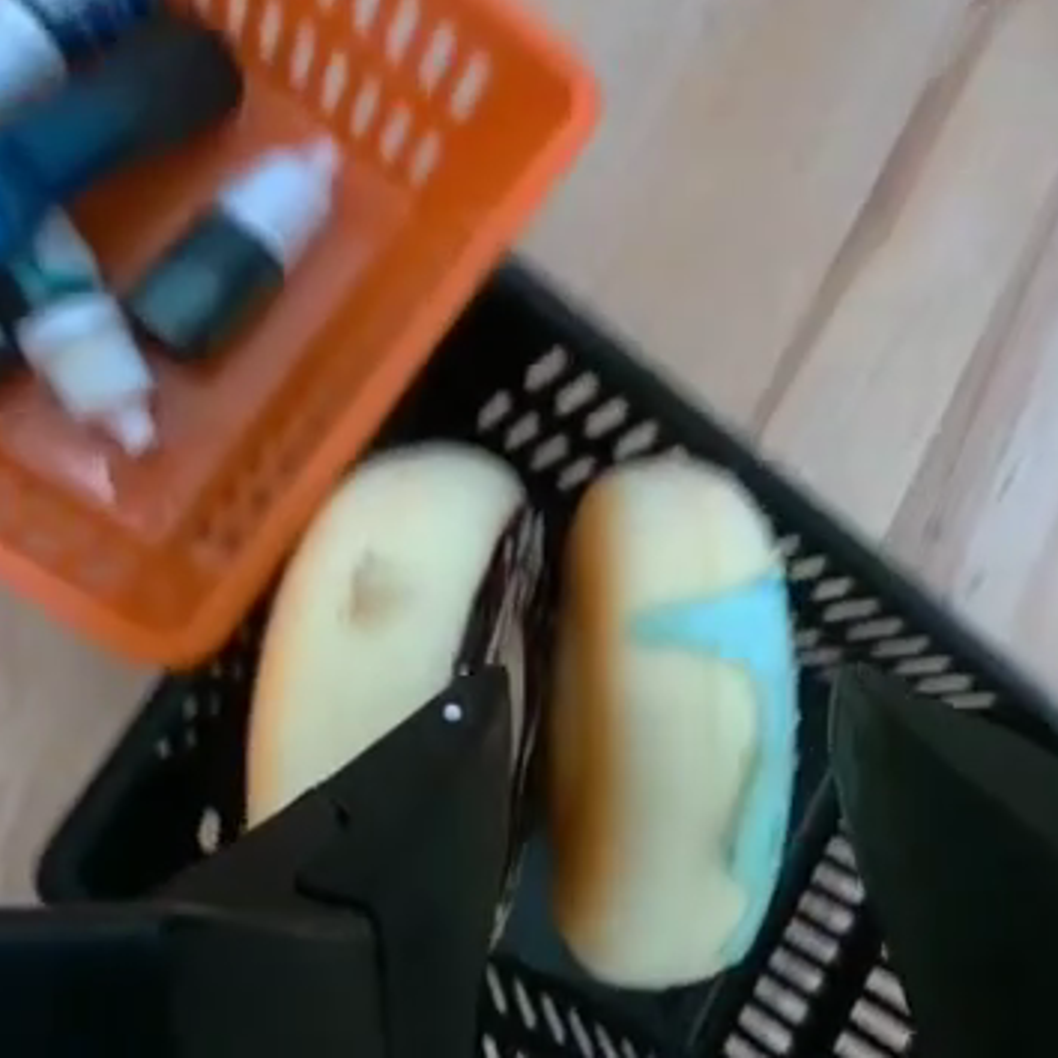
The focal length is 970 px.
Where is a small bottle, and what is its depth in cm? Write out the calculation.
Location: (207, 285)
Endpoints: (210, 209), (281, 277)
Apparent span = √((281 − 210)² + (277 − 209)²) = 98 px
Actual span ≈ 1.7 cm
Depth = focal length × actual span / apparent span = 970 × 1.7 / 98 = 16.8 cm
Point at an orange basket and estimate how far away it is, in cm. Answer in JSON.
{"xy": [413, 70], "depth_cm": 16.9}
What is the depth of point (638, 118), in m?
0.222
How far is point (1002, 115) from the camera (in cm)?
26.2
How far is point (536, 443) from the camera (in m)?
0.182
